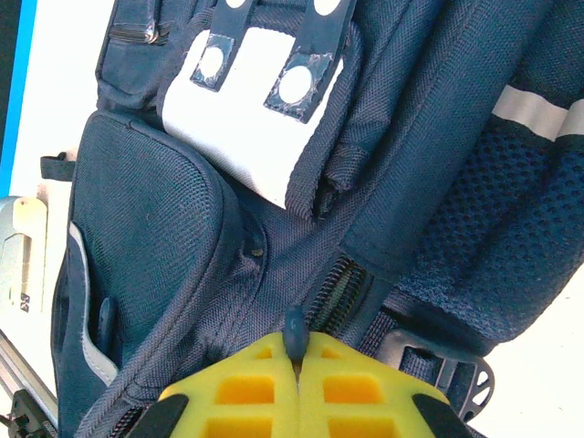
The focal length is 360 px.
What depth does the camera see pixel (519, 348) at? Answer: It's roughly 17.1 cm from the lens.
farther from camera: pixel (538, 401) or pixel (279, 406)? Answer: My answer is pixel (538, 401).
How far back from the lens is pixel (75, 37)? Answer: 40.0 cm, roughly.
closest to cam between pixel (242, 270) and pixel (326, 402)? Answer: Pixel (326, 402).
